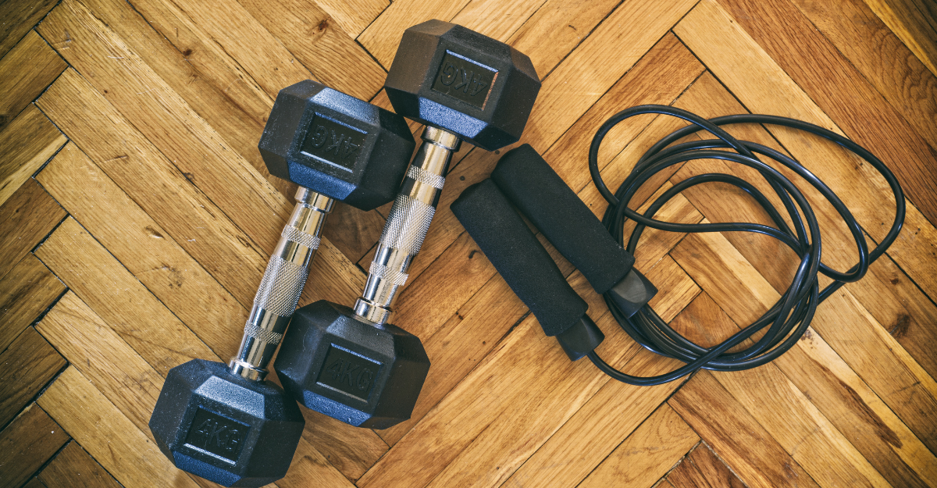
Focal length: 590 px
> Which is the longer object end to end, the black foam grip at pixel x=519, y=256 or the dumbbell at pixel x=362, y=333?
the dumbbell
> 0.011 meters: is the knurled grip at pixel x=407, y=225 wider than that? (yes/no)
yes
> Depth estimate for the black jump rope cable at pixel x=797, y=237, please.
0.356 meters
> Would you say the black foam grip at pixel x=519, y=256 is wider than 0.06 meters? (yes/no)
no
